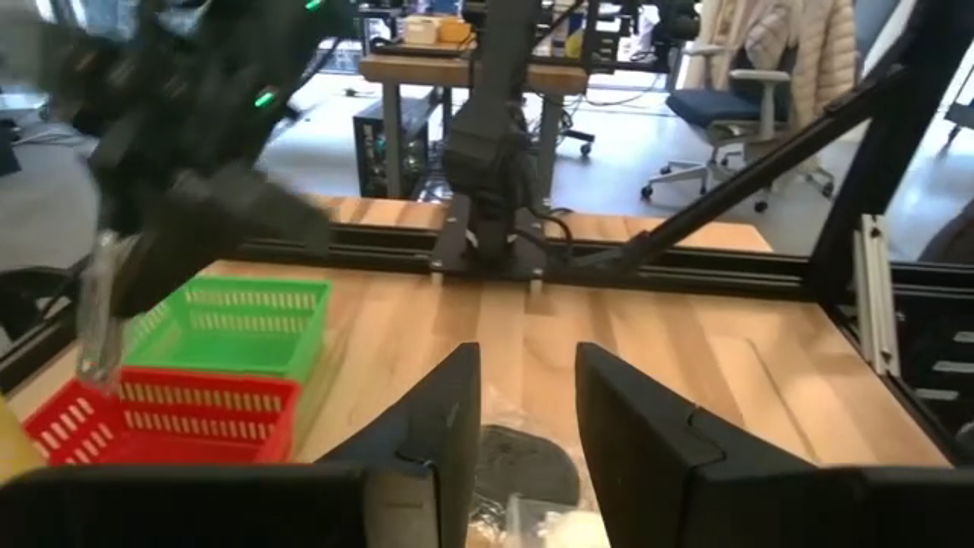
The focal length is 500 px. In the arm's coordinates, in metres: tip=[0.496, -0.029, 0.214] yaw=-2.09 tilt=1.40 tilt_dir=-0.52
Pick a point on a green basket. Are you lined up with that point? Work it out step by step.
Green basket: at (235, 324)
Where the gripper would land if lowered straight down: below the image
Gap right in the image: about -0.239 m
Gap up in the image: about 0.278 m
Image right, in the arm's axes = (cos(yaw), sin(yaw)) = (cos(-2.09), sin(-2.09)) = (-0.496, -0.868)
Image up, in the arm's axes = (-sin(yaw), cos(yaw)) = (0.868, -0.496)
Move = gap right * image right + gap up * image up = -0.239 * (-0.496, -0.868) + 0.278 * (0.868, -0.496) = (0.360, 0.070) m
Target = tip + move = (0.496, -0.029) + (0.360, 0.070) = (0.856, 0.041) m
Length of the move = sqrt(0.360^2 + 0.070^2) = 0.367 m
Lined up (within 0.02 m)? 0.367 >= 0.02, so no
